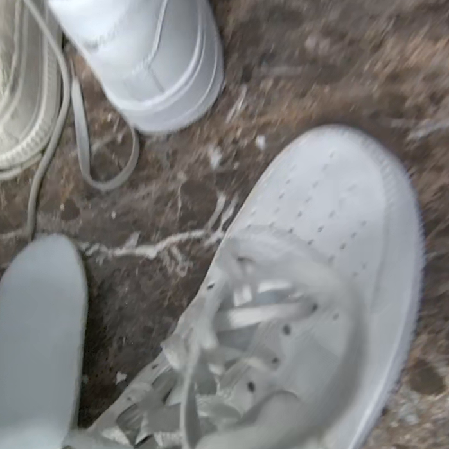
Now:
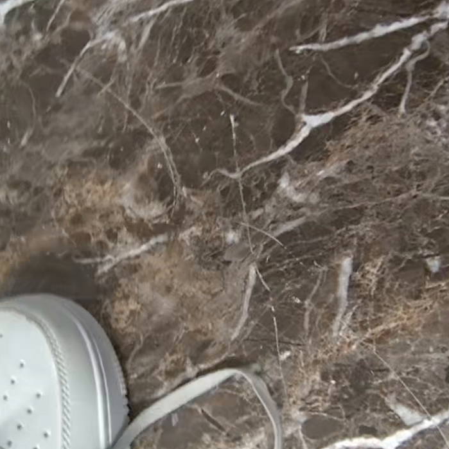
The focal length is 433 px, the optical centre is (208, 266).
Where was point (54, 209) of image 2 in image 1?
[369, 63]
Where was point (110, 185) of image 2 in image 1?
[444, 44]
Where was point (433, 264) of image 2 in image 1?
out of view
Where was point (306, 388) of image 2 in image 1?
out of view
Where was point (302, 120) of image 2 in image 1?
out of view
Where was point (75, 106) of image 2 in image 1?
out of view
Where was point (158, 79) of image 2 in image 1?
out of view
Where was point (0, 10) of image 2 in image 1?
out of view
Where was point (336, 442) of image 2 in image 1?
out of view
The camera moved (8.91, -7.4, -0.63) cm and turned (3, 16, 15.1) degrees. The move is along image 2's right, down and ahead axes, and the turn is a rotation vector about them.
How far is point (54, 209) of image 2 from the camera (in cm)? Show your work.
Match in image 1: (369, 63)
Lens distortion: small, but non-square pixels can throw off triangulation
Depth ≈ 27.7 cm
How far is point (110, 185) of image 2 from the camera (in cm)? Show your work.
Match in image 1: (444, 44)
Lens distortion: small, but non-square pixels can throw off triangulation
Depth ≈ 27.4 cm
